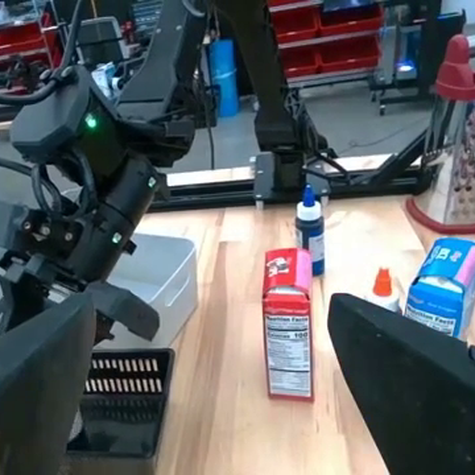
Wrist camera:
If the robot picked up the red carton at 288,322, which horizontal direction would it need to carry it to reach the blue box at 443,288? Right
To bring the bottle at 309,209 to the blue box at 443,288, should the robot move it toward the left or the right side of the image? Right
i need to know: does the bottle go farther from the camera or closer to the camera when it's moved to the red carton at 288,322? Closer
